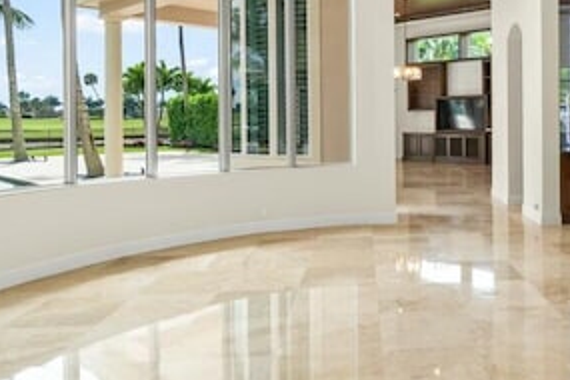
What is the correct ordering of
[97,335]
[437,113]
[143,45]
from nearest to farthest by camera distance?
[97,335]
[143,45]
[437,113]

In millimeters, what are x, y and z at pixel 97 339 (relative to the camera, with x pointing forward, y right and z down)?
(4493, -1078, 870)

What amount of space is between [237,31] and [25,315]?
3877 millimetres

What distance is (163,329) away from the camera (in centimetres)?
461

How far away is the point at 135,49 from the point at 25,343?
344 cm

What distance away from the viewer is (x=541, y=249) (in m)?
6.43

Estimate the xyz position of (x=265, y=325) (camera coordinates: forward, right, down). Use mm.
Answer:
(4560, -99, 850)

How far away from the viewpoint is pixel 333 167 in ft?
26.5

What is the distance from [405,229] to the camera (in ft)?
25.9

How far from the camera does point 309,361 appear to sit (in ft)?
12.6

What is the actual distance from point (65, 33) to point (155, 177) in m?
1.67

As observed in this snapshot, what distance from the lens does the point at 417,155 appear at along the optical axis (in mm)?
18305

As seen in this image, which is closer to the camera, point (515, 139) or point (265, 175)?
point (265, 175)

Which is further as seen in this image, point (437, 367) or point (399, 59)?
point (399, 59)

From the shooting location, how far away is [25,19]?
599 centimetres

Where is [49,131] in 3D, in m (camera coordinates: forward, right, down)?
(6.30, -1.95, -0.53)

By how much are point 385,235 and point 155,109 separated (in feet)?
9.06

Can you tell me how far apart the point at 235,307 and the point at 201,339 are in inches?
26.8

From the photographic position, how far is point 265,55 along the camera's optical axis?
25.9 ft

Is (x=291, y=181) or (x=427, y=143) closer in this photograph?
(x=291, y=181)

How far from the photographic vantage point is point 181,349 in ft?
13.8

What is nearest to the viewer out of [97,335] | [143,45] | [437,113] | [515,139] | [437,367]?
[437,367]

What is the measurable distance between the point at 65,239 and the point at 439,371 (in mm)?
3893
